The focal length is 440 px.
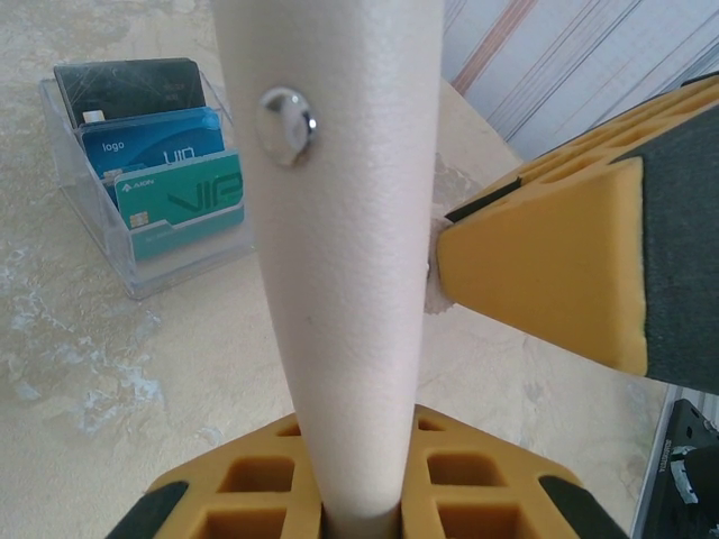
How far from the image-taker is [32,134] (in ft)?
0.962

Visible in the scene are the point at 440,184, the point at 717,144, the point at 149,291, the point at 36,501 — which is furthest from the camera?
the point at 440,184

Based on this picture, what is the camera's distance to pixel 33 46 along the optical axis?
33.3 centimetres

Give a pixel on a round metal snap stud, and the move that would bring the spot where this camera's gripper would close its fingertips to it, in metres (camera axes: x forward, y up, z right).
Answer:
[287,120], offset (-0.057, 0.046, -0.006)

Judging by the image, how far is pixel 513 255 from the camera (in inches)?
3.15

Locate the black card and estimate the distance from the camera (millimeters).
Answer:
(128, 90), 265 millimeters

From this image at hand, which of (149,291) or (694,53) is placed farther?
(694,53)

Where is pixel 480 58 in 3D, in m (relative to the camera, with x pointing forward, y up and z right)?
(0.676, 0.323, 0.195)

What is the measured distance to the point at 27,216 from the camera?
0.262 m

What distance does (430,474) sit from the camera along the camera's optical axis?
0.229 ft

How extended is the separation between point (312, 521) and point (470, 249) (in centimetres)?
5.6

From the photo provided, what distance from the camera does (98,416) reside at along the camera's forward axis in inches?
8.83

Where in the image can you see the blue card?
(152,140)

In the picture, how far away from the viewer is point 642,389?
0.457 metres

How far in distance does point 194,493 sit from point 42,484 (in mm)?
198

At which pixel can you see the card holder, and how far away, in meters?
[169, 193], 0.267 meters

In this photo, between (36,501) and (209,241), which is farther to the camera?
(209,241)

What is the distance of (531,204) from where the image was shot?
75mm

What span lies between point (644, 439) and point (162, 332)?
0.439 meters

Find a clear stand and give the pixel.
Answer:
(169, 270)

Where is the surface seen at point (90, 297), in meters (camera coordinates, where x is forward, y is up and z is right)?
(0.254, -0.018, -0.155)

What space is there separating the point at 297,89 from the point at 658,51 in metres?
0.685
